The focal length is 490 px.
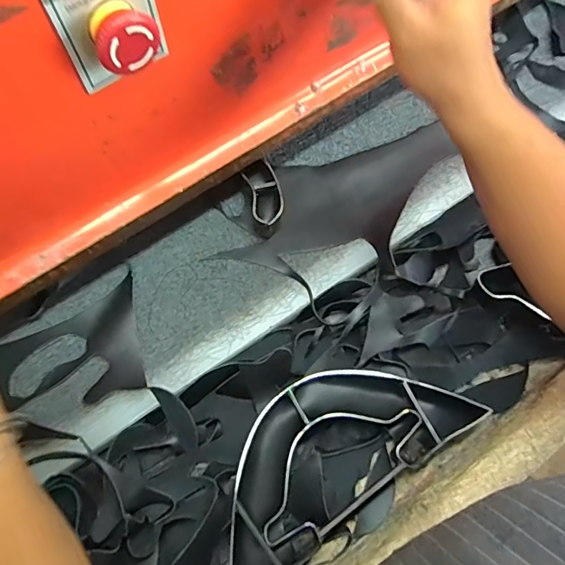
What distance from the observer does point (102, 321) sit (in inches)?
18.24

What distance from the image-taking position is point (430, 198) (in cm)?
51.8

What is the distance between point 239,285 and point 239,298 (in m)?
0.01

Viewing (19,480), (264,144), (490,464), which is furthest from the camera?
(264,144)

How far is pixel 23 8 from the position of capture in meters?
0.24

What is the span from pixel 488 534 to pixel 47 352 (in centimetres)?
37.9

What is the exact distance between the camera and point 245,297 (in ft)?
1.55

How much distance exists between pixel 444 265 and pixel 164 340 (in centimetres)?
30.4

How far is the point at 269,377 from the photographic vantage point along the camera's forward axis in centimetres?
47.4

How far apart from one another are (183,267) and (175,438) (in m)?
0.16

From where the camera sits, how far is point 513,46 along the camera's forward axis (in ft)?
1.91

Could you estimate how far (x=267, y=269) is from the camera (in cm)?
48.2

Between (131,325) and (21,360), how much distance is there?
0.10 meters

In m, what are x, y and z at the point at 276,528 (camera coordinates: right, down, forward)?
(-0.006, 0.208, 0.423)

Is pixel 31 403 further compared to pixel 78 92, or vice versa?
pixel 31 403

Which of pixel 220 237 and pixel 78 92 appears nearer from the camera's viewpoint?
pixel 78 92

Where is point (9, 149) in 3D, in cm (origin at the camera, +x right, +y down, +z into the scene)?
(-18.0, -8.8, 31.8)

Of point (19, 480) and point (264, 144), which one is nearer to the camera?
point (19, 480)

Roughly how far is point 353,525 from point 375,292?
0.681 ft

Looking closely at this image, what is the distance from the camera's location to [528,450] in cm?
42.1

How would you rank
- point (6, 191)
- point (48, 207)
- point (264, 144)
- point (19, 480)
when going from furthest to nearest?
point (264, 144)
point (48, 207)
point (6, 191)
point (19, 480)

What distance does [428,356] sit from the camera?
1.566 ft

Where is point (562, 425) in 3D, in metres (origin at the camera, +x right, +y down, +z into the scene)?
(0.240, 0.122, 0.427)
